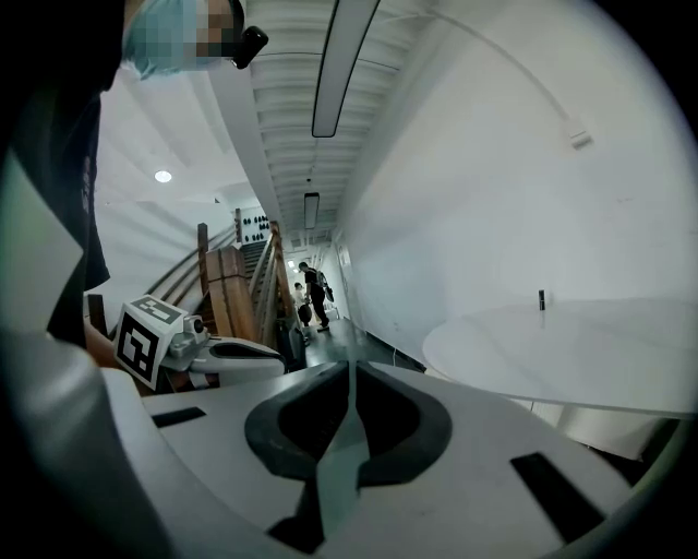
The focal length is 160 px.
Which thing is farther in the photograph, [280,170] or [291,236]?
[291,236]

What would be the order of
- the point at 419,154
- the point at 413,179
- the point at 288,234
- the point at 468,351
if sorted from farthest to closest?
the point at 288,234 > the point at 413,179 > the point at 419,154 > the point at 468,351

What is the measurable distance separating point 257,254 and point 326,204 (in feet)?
7.522

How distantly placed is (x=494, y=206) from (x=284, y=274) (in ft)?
9.012

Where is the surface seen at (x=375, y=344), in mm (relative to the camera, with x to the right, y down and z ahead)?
(366, 978, 2379)

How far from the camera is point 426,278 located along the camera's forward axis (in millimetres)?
1205

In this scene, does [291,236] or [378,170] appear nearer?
[378,170]

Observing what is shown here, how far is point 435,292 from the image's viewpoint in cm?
113.6

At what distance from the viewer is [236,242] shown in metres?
3.860

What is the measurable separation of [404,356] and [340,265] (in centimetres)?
247.5

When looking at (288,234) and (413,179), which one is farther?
(288,234)

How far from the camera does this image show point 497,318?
50.3 cm

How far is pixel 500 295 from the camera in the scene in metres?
0.661

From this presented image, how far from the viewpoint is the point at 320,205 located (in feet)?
9.413

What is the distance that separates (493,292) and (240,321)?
1.267 meters

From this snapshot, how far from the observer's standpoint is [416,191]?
3.592 ft

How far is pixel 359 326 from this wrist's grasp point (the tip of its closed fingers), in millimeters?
3321

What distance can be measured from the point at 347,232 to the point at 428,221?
1.943 meters

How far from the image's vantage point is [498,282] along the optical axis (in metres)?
0.660

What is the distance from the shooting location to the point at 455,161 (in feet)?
2.353

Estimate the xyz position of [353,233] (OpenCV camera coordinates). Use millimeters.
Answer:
(37, -744, 2547)

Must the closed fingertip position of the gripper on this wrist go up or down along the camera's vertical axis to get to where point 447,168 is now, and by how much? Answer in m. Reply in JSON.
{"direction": "up", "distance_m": 0.714}

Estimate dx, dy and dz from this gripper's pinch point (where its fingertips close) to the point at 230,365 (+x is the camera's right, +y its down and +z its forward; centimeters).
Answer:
(-11.9, 3.6, 3.1)

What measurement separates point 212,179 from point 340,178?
4353 mm

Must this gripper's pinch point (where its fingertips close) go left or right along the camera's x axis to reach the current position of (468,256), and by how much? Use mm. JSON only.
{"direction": "right", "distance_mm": 672}

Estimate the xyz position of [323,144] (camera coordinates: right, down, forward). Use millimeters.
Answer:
(-319, -1530, 1536)

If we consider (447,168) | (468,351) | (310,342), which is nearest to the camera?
(468,351)
